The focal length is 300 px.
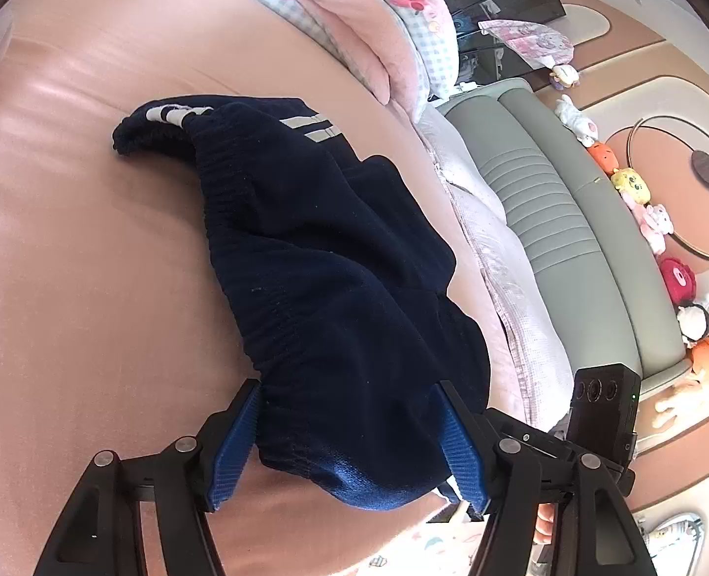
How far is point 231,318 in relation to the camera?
141 millimetres

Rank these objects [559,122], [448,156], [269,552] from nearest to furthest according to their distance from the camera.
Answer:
[269,552] < [448,156] < [559,122]

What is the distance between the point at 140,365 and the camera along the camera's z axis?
9.7 cm

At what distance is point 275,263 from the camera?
135mm

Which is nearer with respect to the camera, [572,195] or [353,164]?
[353,164]

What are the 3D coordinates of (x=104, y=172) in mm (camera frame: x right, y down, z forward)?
(-127, -63, 109)

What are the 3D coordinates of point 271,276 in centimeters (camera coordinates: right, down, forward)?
(-3.6, -0.5, 13.1)

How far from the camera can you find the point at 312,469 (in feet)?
0.345

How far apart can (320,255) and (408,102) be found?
73.3 centimetres

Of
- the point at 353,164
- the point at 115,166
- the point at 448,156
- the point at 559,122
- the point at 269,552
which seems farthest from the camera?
the point at 559,122

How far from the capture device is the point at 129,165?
4.83 inches

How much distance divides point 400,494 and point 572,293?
0.964 meters

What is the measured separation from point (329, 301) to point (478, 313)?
0.419 metres

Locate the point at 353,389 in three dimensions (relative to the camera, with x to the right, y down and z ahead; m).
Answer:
(0.000, 0.040, 0.117)

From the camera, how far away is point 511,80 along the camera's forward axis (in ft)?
3.872

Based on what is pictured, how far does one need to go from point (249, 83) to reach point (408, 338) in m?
0.292

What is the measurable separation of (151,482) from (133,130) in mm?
162

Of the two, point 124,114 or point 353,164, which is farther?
point 353,164

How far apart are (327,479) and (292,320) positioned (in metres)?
0.068

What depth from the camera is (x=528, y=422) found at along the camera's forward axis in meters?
0.477

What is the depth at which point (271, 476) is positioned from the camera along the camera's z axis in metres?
0.117

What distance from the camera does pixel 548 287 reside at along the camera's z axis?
0.849 metres

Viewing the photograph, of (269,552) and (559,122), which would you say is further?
(559,122)
